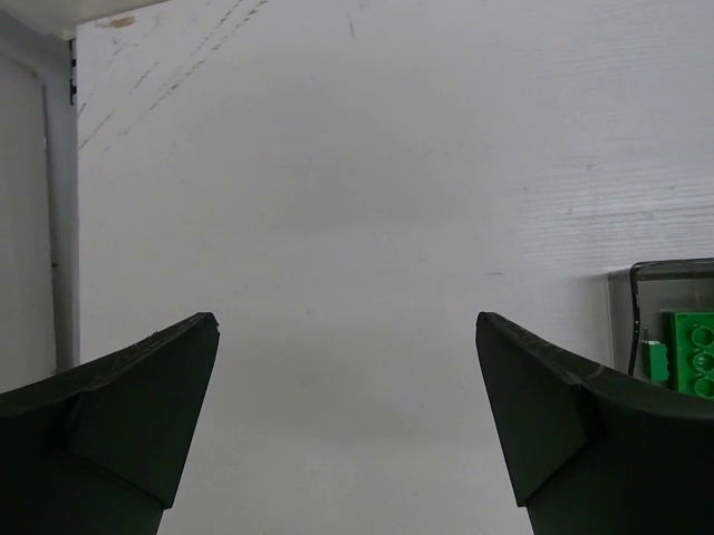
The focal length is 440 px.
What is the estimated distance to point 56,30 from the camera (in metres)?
0.458

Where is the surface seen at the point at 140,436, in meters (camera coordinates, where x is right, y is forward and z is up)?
(-0.051, 0.100, -0.038)

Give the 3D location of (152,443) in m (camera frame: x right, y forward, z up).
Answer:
(-0.051, 0.106, -0.041)

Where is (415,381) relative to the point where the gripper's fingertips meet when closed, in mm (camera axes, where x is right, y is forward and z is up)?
(49, 188, -67)

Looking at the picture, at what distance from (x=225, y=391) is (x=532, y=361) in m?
0.336

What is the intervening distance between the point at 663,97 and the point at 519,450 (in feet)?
0.983

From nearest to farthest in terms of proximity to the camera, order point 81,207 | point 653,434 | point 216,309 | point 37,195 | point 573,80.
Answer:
point 653,434 → point 573,80 → point 216,309 → point 81,207 → point 37,195

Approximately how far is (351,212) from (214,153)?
14.4 cm

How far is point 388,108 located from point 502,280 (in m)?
0.163

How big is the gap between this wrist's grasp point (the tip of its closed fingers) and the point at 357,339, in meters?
0.206

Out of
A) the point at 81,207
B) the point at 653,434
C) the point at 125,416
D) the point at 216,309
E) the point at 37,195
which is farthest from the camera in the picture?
the point at 37,195

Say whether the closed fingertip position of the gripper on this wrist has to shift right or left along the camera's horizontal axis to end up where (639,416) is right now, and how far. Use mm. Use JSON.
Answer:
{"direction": "right", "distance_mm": 46}

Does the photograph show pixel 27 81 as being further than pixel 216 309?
Yes

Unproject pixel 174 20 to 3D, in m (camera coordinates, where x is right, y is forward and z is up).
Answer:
(-0.177, 0.412, 0.242)

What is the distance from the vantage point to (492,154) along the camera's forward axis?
1.071ft

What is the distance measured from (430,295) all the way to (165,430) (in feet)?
0.812

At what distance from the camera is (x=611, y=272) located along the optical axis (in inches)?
11.85

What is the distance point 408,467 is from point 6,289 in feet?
1.485

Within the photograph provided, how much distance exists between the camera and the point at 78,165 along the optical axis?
0.441 meters

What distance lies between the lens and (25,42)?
49.4 cm

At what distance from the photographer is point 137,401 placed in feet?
0.326

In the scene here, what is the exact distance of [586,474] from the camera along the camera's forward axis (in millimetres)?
78

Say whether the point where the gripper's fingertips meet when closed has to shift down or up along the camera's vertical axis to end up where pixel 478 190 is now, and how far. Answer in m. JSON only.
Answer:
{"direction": "up", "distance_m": 0.079}

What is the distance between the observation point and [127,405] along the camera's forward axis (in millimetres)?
95

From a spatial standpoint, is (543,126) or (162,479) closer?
(162,479)

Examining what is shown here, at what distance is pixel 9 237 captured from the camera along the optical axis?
46.7cm

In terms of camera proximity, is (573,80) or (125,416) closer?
(125,416)
